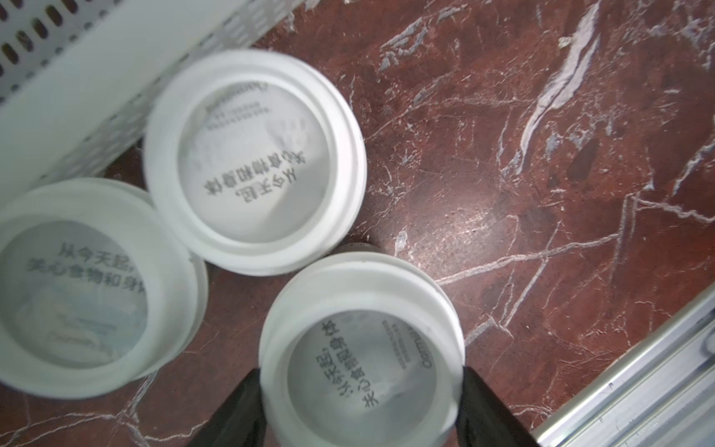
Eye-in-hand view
Q1. Compute the depth of the spot at (581,359) in camera coordinates.
A: 14 centimeters
B: 20 centimeters
A1. B: 20 centimeters

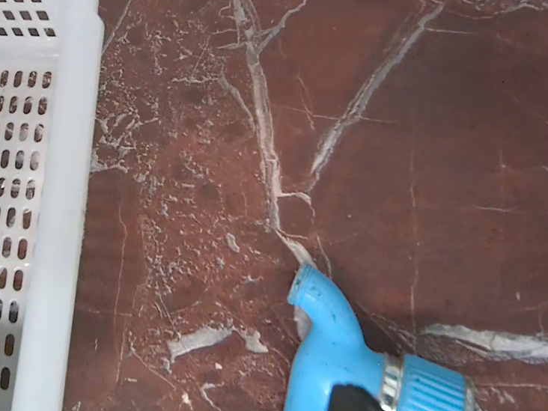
Q2. Compute the depth of the blue hose nozzle @ (314,366) in camera coordinates.
A: 25 centimeters
B: 50 centimeters
C: 13 centimeters
A2. A: 25 centimeters

